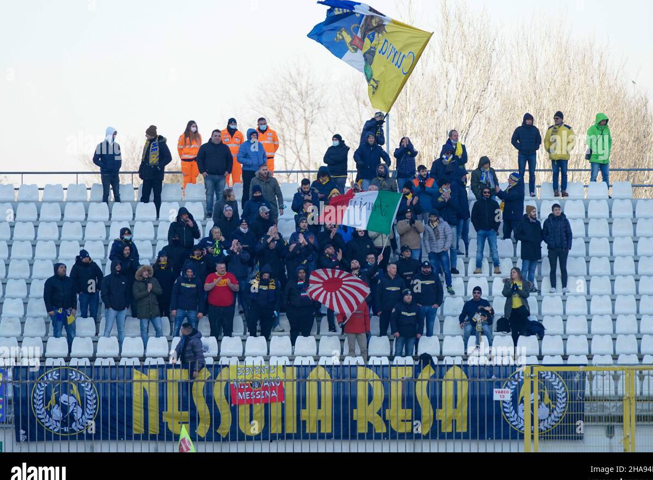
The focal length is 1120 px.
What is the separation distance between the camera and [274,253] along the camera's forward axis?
20415 millimetres

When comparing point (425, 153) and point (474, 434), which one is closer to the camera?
point (474, 434)

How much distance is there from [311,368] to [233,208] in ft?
15.8

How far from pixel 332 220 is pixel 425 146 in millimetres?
23055

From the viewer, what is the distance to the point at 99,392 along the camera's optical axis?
59.1 ft

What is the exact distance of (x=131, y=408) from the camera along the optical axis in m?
18.1

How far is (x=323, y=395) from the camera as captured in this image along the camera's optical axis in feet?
57.7

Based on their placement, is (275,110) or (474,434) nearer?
(474,434)

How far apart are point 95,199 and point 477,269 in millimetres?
8198

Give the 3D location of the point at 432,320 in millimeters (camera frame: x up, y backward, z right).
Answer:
(-1436, -20013, 1892)

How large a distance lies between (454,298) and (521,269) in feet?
5.35

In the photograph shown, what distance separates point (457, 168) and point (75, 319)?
7.98 meters

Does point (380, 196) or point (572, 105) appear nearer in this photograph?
point (380, 196)

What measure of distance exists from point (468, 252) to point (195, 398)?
6.87 metres

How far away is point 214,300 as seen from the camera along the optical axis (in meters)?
20.0

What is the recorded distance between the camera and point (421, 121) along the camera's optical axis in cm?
4319

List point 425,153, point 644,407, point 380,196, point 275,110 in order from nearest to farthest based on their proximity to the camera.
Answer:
point 644,407 → point 380,196 → point 425,153 → point 275,110

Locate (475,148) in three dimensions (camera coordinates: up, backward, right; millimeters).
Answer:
(3645, -44734, 5945)

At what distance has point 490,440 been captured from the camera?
1724cm

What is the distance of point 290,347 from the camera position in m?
19.7

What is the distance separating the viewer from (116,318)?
20.4m

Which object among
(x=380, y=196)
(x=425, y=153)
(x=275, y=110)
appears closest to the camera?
(x=380, y=196)
